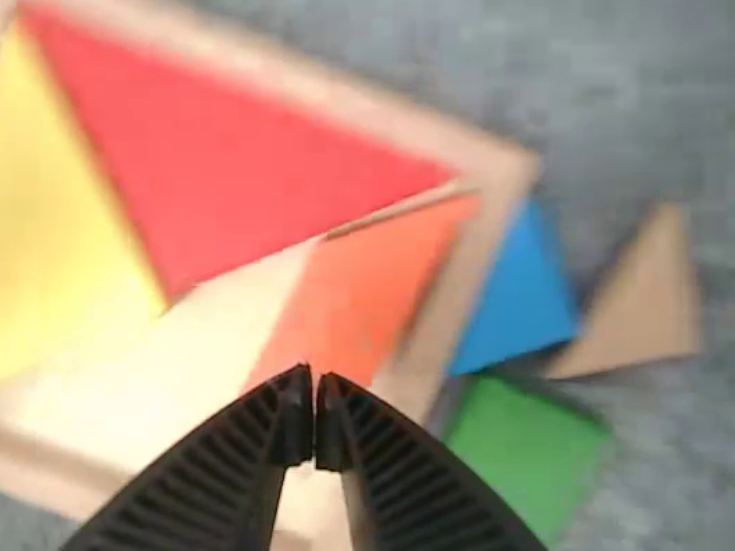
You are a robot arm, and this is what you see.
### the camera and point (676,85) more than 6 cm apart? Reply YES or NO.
YES.

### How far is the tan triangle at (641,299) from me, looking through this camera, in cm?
I'd say 14.3 cm.

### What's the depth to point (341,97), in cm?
Approximately 13.2 cm.

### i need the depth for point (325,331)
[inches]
About 5.6 in.

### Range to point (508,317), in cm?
14.3 cm, roughly.

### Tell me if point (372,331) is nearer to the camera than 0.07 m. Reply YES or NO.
NO.

